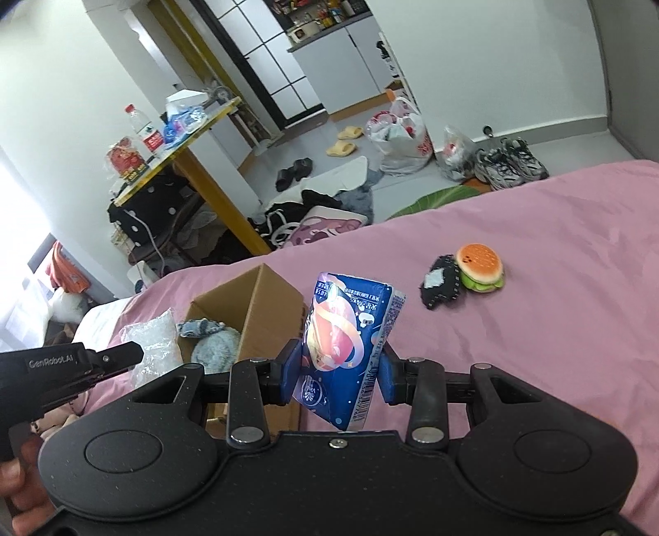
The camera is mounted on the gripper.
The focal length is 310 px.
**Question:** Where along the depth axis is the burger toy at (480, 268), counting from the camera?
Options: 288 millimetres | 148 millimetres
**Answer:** 288 millimetres

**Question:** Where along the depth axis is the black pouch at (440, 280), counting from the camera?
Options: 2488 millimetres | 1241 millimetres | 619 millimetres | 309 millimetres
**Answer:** 309 millimetres

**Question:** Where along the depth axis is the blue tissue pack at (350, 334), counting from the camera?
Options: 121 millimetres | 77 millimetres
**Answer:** 121 millimetres

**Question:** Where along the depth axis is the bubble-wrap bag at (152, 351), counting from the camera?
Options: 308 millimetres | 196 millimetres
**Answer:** 196 millimetres

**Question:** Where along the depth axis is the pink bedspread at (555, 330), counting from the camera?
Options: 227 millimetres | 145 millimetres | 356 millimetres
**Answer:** 227 millimetres

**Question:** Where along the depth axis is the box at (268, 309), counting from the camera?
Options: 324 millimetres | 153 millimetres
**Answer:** 324 millimetres

